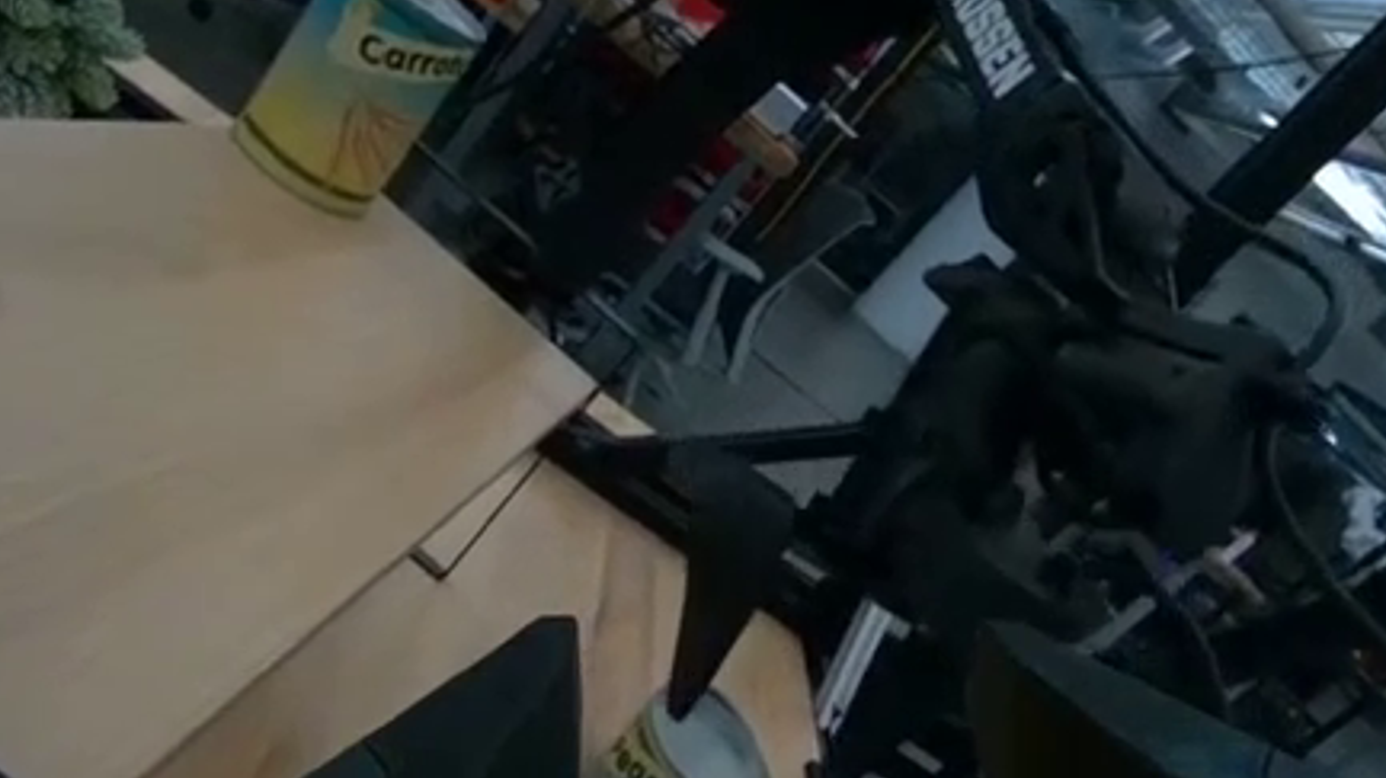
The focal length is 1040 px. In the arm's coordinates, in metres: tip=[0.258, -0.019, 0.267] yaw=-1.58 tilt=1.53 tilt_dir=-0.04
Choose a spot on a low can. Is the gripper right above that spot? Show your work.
Low can: at (382, 46)
Spot straight below the gripper: below the image
Gap right in the image ≈ -0.149 m
Gap up in the image ≈ 0.361 m
Image right, in the arm's axes = (cos(yaw), sin(yaw)) = (cos(-1.58), sin(-1.58)) = (-0.009, -1.000)
Image up, in the arm's axes = (-sin(yaw), cos(yaw)) = (1.000, -0.009)
Move = gap right × image right + gap up × image up = -0.149 × (-0.009, -1.000) + 0.361 × (1.000, -0.009) = (0.362, 0.146) m
Goal = tip + move = (0.258, -0.019) + (0.362, 0.146) = (0.620, 0.127) m
Length of the move = √(0.362² + 0.146²) = 0.390 m
Lined up (within 0.02 m)? 0.390 ≥ 0.02, so no
